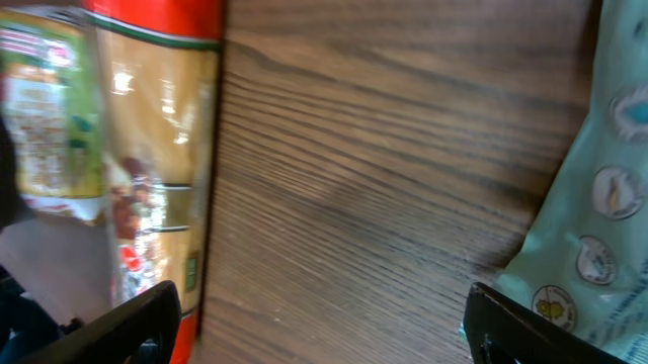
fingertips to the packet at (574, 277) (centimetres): 9
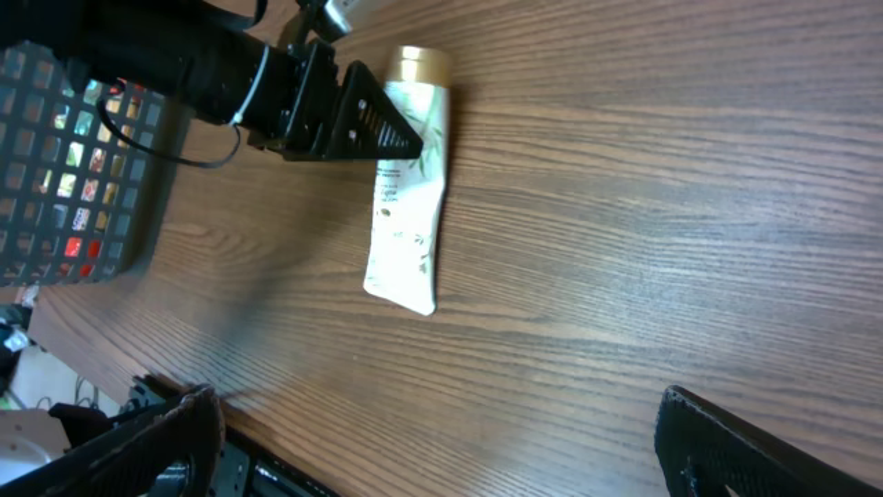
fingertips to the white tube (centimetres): 29
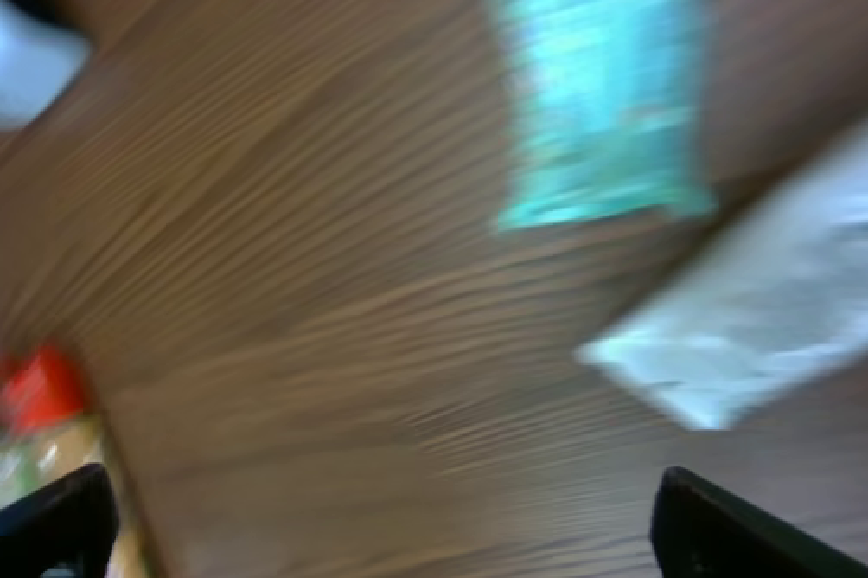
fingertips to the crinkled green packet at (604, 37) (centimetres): 23
